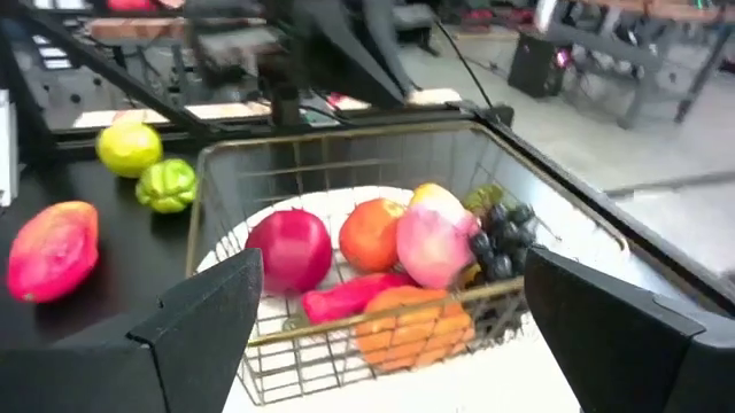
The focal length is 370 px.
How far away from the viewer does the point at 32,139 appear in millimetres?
516

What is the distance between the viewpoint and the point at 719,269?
1.640 meters

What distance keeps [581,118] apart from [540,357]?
10.513 ft

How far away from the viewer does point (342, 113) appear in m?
0.668

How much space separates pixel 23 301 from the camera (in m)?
0.338

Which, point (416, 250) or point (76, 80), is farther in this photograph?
point (76, 80)

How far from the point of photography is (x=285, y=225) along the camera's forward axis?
1.083 ft

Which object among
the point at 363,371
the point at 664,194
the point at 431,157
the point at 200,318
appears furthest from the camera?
the point at 664,194

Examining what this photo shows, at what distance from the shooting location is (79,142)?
0.554m

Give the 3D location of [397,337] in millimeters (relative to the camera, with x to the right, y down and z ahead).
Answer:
(24, 99, 276)

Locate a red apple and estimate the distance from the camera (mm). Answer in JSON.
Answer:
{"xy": [288, 248], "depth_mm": 319}

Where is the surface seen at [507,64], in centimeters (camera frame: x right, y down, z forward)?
(147.5, -144.4, 387.6)

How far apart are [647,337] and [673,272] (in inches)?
17.85

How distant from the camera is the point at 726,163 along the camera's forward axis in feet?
8.079

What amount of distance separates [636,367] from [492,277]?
215mm

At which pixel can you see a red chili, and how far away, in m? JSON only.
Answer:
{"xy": [343, 295], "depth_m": 0.325}

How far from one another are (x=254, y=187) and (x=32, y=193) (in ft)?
0.911

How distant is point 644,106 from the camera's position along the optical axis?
2945mm

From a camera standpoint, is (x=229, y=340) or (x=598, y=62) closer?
(x=229, y=340)
